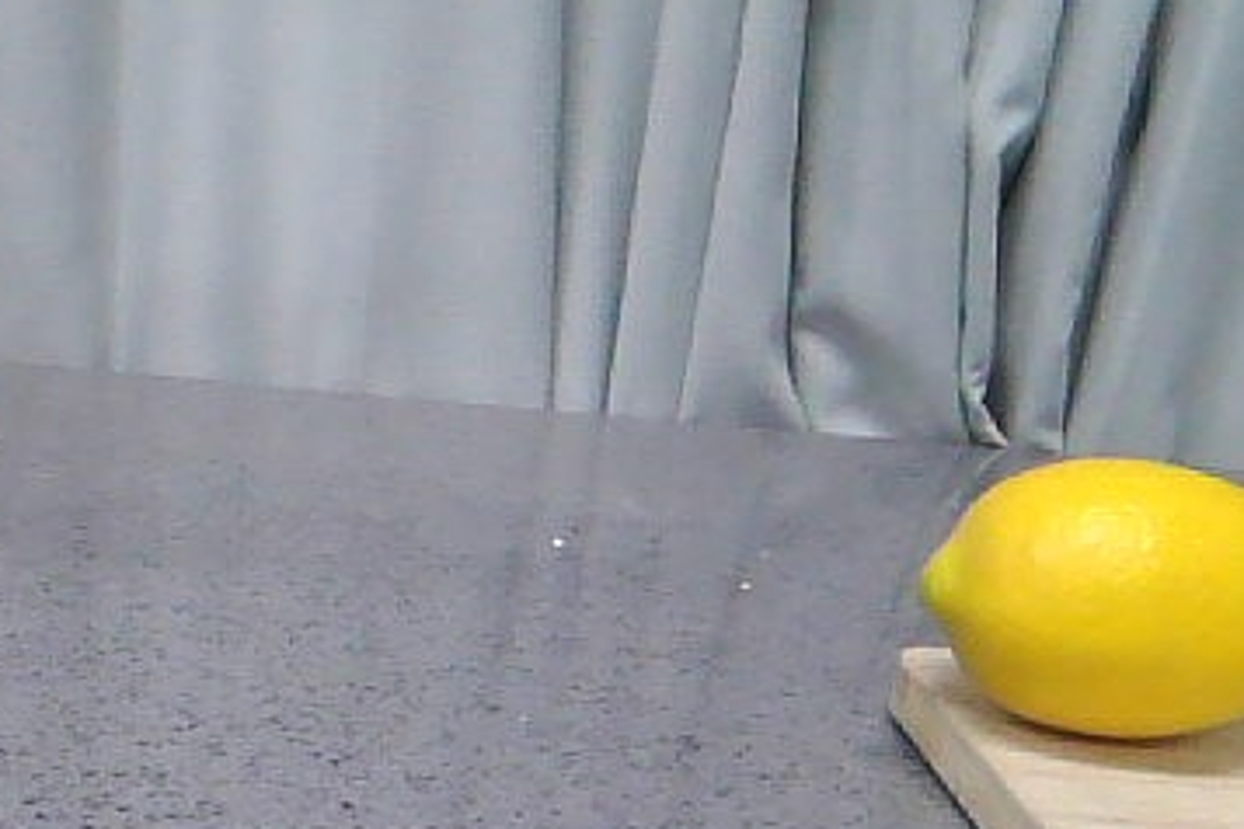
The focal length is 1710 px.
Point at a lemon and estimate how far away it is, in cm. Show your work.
Pixel: (1116, 597)
Edge pixels: (1129, 461), (1129, 736)
Size in the image = 736 - 461 = 275 px
Physical size ~ 6.2 cm
Depth = focal length * physical size / size in the image = 1710 * 6.2 / 275 = 38.6 cm
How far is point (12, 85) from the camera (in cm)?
72.8
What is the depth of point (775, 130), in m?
0.723
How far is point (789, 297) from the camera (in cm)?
76.8
